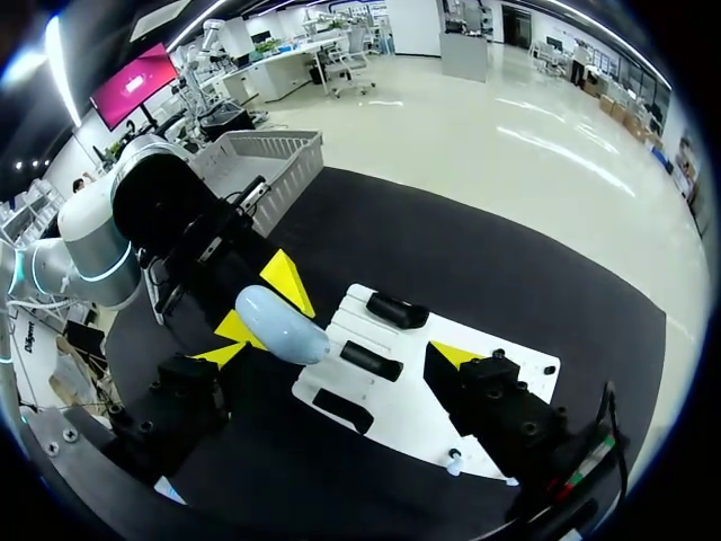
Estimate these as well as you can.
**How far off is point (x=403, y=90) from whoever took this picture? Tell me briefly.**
In camera coordinates, point (x=403, y=90) has a depth of 225.9 cm.

